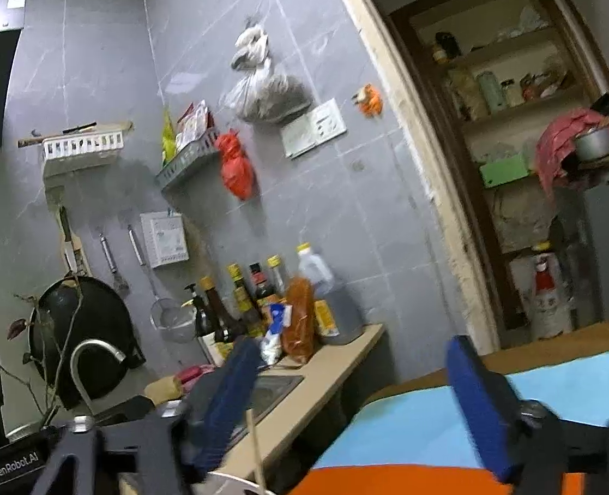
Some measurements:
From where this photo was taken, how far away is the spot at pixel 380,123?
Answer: About 68.3 cm
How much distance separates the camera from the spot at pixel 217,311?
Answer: About 84.7 cm
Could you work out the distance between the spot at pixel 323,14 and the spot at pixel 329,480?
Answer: About 91.5 cm
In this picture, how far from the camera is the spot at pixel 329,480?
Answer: About 33.5 cm
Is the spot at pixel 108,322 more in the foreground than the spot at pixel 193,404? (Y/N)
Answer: N
